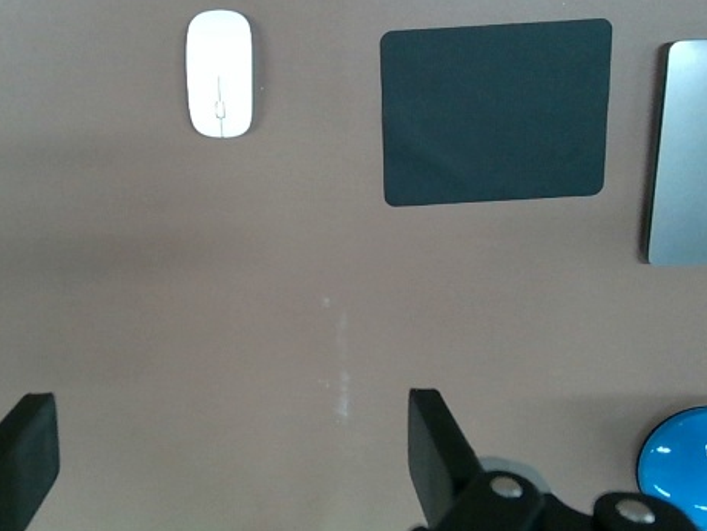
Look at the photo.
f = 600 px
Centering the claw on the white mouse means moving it 38 mm left and 157 mm up.
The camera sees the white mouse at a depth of 523 mm.
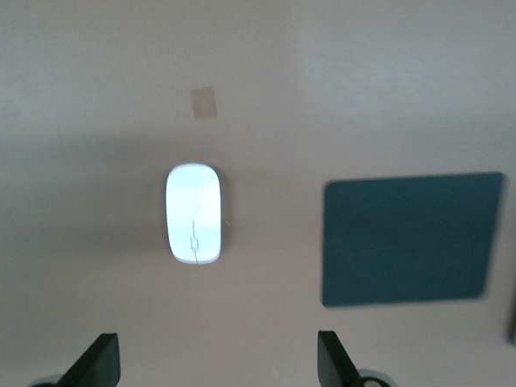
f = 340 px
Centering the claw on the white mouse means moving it 42 mm left and 67 mm up.
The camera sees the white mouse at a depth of 363 mm.
